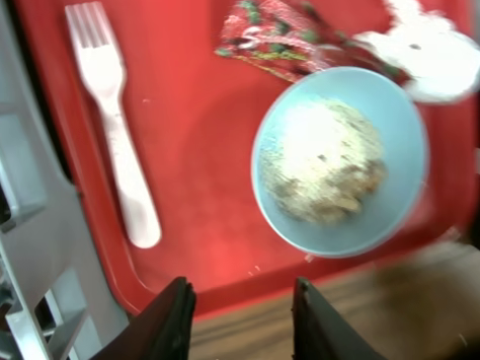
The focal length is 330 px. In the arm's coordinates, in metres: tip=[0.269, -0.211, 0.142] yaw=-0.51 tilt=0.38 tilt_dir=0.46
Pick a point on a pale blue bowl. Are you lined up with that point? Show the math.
Pale blue bowl: at (354, 85)
Where the gripper would land: (197, 195)
Gap right in the picture ~ 0.100 m
Gap up in the picture ~ 0.077 m
Picture right, in the arm's axes = (cos(yaw), sin(yaw)) = (cos(-0.51), sin(-0.51)) = (0.873, -0.488)
Picture up, in the arm's axes = (-sin(yaw), cos(yaw)) = (0.488, 0.873)
Move = gap right * picture right + gap up * picture up = 0.100 * (0.873, -0.488) + 0.077 * (0.488, 0.873) = (0.125, 0.018) m
New position = tip + move = (0.269, -0.211) + (0.125, 0.018) = (0.394, -0.193) m
Length of the move = sqrt(0.125**2 + 0.018**2) = 0.126 m
Lined up (within 0.02 m)? 0.126 >= 0.02, so no
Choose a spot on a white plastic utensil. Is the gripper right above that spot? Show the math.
White plastic utensil: at (99, 62)
Where the gripper would land: (197, 195)
Gap right in the picture ~ -0.061 m
Gap up in the picture ~ 0.089 m
Picture right, in the arm's axes = (cos(yaw), sin(yaw)) = (cos(-0.51), sin(-0.51)) = (0.873, -0.488)
Picture up, in the arm's axes = (-sin(yaw), cos(yaw)) = (0.488, 0.873)
Move = gap right * picture right + gap up * picture up = -0.061 * (0.873, -0.488) + 0.089 * (0.488, 0.873) = (-0.010, 0.107) m
New position = tip + move = (0.269, -0.211) + (-0.010, 0.107) = (0.259, -0.104) m
Length of the move = sqrt((-0.010)**2 + 0.107**2) = 0.107 m
Lined up (within 0.02 m)? 0.107 >= 0.02, so no
